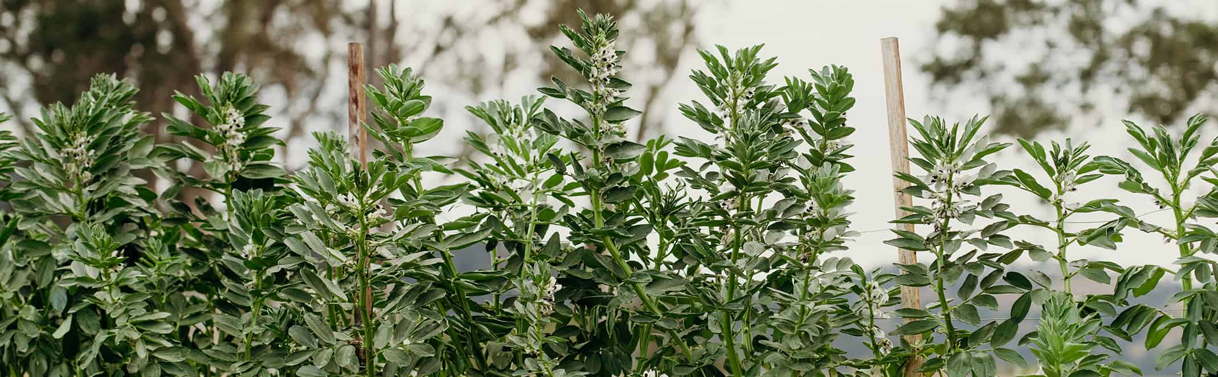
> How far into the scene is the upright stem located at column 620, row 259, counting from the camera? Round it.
3.0 meters
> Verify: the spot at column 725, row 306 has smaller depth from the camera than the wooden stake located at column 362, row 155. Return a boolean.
true
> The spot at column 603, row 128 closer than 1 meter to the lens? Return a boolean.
false
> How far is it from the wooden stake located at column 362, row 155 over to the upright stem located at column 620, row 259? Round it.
1.1 meters
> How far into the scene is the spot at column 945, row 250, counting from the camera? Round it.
2.8 meters
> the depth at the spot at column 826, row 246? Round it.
2.8 meters
